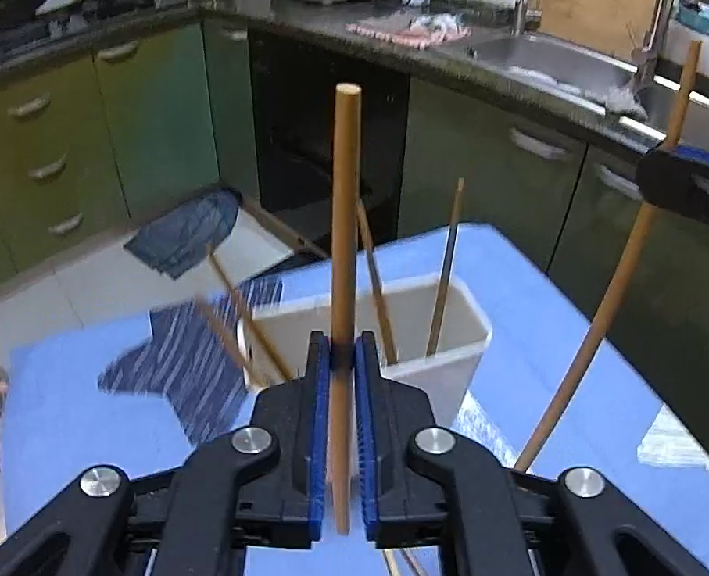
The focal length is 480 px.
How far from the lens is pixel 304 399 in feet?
0.32

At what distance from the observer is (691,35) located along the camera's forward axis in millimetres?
868

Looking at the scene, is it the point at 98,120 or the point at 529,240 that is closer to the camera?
the point at 529,240

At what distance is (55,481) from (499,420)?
1.312 feet

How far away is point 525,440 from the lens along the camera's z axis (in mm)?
397

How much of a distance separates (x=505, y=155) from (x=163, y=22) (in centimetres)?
115.0

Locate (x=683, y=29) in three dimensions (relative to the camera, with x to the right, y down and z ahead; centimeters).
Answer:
(85.2, -62.1, 87.8)

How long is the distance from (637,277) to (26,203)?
1.68m

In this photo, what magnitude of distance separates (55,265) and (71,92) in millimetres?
649

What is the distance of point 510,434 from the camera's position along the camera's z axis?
402 mm

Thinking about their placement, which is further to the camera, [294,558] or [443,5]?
[443,5]

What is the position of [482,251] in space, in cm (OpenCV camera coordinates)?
(15.9, -4.4, 58.3)

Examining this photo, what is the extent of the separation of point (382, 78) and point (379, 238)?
1.485 ft

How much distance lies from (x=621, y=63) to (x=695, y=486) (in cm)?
105.0

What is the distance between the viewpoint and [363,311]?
0.31 metres

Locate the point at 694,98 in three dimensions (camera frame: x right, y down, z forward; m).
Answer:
(0.819, -0.420, 0.869)

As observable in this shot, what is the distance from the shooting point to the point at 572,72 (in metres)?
0.90

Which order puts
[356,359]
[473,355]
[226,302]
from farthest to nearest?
[226,302], [473,355], [356,359]

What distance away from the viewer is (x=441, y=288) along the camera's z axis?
0.31 meters

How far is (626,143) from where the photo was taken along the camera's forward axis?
26.33 inches

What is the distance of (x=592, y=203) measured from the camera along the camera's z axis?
78.2cm

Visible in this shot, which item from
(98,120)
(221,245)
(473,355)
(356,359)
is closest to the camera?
(356,359)

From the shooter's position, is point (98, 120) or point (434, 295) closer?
point (434, 295)
